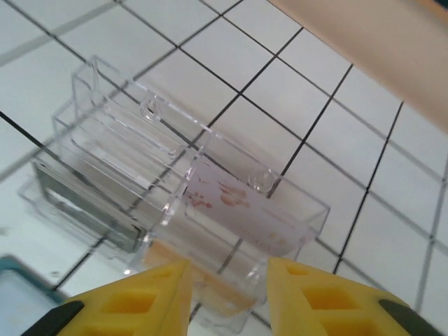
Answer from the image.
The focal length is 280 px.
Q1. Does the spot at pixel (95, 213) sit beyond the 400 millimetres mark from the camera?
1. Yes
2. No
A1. 2

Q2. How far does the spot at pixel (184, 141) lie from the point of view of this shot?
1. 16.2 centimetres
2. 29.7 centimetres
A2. 2

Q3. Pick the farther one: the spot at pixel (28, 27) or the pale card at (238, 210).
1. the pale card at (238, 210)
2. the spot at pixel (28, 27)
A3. 2

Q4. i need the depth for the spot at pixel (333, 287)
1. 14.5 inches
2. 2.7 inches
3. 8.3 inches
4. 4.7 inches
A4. 2

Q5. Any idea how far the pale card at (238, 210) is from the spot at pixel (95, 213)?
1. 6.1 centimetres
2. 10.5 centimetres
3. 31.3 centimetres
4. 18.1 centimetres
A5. 2

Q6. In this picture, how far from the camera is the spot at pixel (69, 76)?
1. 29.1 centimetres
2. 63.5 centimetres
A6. 1

